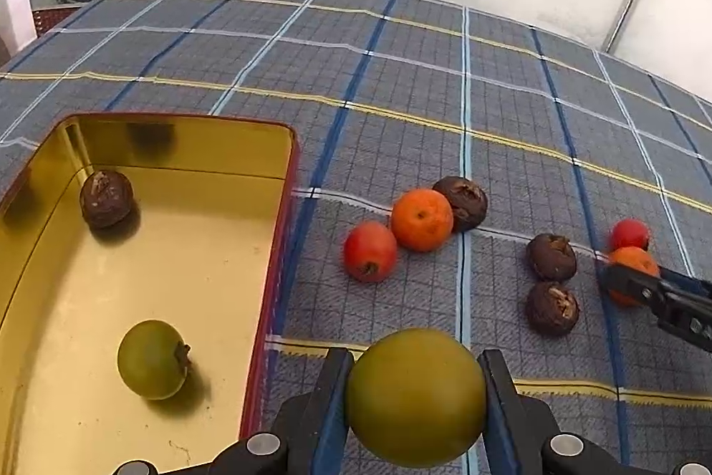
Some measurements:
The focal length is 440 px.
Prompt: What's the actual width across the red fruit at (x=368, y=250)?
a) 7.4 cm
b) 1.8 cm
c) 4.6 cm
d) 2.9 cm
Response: d

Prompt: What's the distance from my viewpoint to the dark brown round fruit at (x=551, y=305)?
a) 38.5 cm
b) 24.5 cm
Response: b

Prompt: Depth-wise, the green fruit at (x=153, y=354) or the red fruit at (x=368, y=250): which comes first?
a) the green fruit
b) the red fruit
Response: a

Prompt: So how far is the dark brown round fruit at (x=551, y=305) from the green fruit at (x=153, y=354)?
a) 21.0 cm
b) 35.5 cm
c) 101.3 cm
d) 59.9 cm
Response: a

